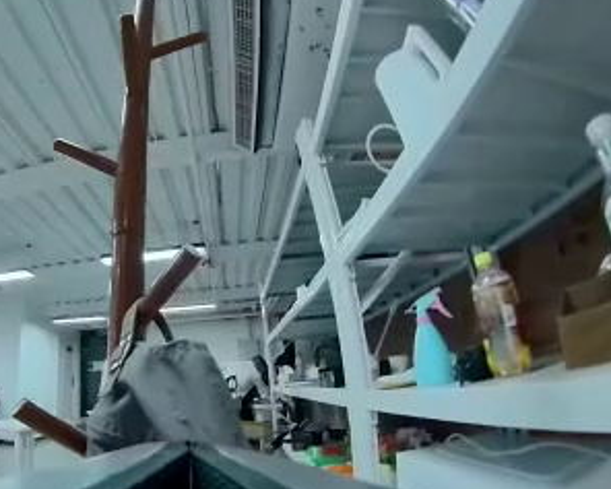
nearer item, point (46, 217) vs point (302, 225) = point (302, 225)
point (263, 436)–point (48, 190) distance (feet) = 9.9
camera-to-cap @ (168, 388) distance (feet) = 0.5
